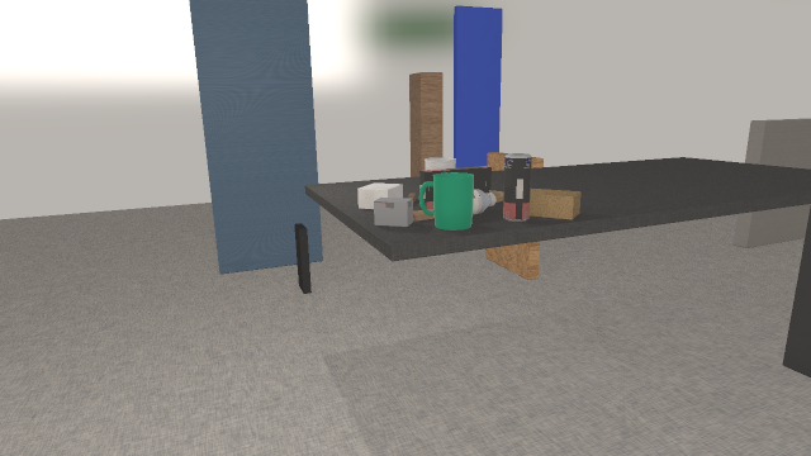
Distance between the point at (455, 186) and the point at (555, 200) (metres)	0.238 meters
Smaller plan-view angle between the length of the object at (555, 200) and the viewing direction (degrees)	60 deg
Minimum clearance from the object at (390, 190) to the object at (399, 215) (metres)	0.106 meters
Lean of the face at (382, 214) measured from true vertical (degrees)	0 deg
